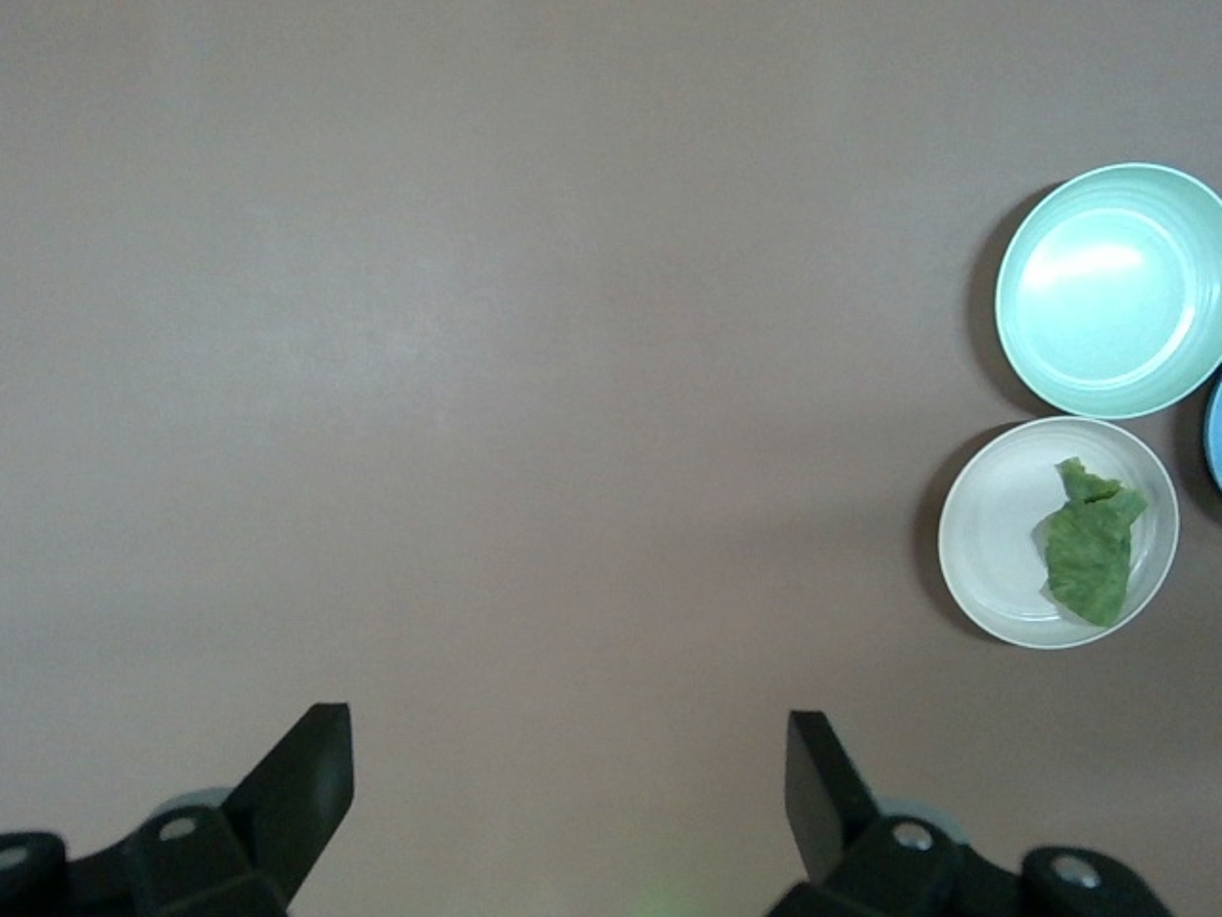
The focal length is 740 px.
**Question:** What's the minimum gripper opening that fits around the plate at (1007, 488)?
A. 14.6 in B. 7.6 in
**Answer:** B.

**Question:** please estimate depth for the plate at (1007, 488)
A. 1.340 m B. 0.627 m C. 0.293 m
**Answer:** B.

